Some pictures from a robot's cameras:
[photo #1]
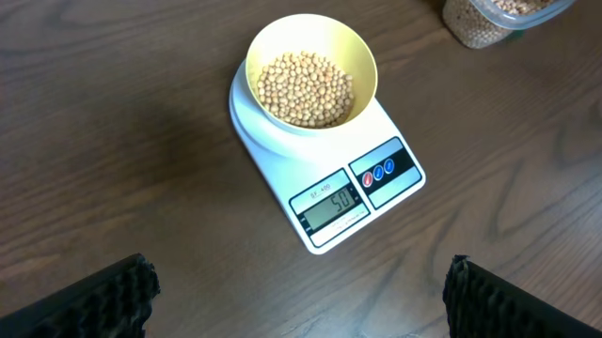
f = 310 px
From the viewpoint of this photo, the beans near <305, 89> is 31 cm away.
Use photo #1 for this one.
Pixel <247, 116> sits 30 cm from the camera.
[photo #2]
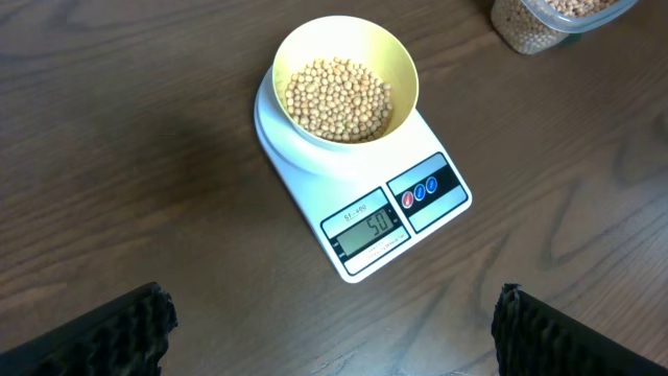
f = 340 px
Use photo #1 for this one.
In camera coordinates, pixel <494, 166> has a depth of 36 cm.
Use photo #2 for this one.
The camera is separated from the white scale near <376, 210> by 31 cm.
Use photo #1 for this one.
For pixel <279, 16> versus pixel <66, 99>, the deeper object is pixel <279, 16>.
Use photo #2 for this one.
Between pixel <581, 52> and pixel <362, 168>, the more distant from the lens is pixel <581, 52>.
